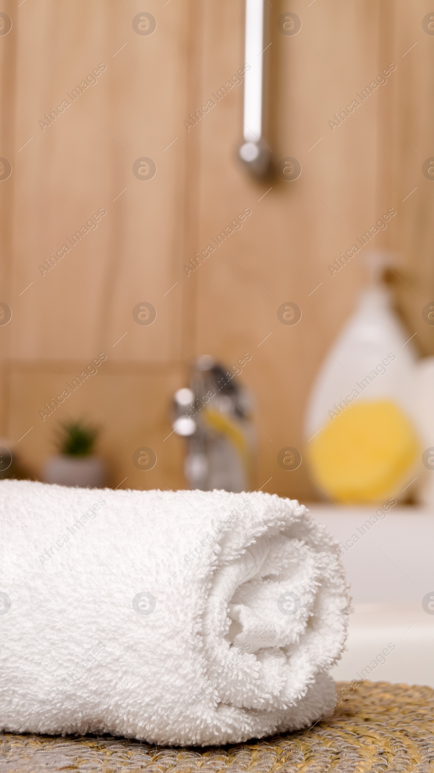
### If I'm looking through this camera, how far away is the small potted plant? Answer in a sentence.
Relative to the camera, the small potted plant sits at a depth of 0.935m.

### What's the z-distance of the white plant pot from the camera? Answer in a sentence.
The camera's distance to the white plant pot comes out to 0.924m.

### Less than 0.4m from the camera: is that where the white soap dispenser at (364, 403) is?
No.

